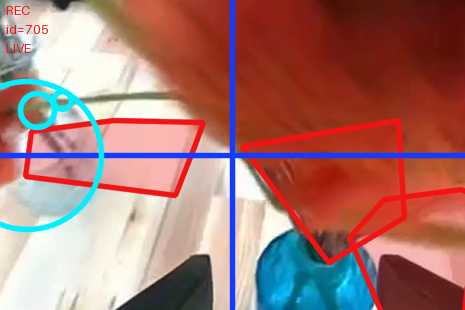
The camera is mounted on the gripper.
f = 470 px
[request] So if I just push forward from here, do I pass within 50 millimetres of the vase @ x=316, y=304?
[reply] No
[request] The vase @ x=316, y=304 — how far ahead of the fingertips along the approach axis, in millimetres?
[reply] About 102 millimetres
